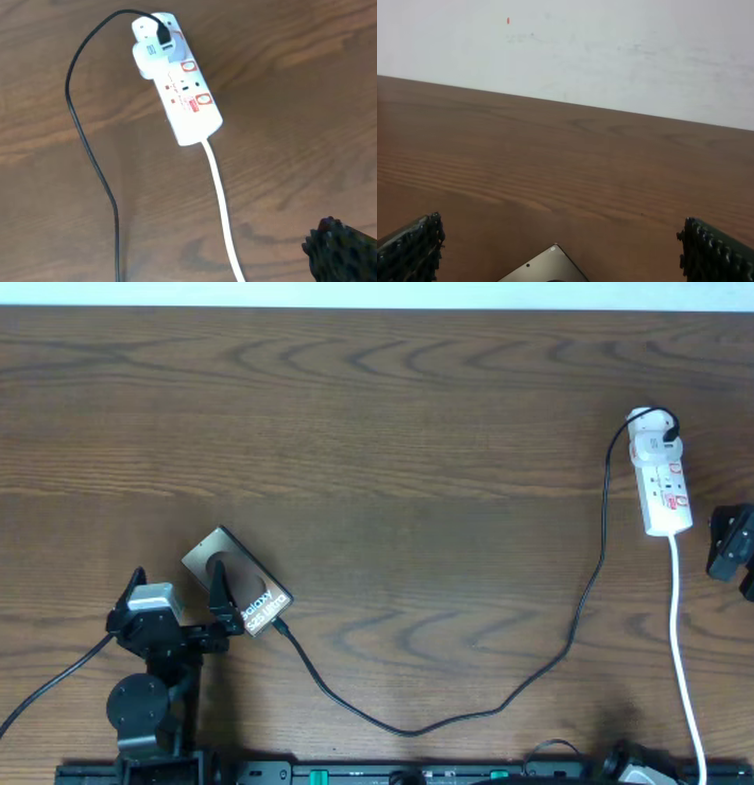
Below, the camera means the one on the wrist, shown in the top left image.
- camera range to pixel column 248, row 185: 46.3 cm
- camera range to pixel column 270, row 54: 52.3 cm
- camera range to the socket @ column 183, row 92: 47.5 cm
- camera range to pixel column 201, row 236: 44.3 cm
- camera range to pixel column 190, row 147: 47.9 cm
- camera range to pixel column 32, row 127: 48.5 cm
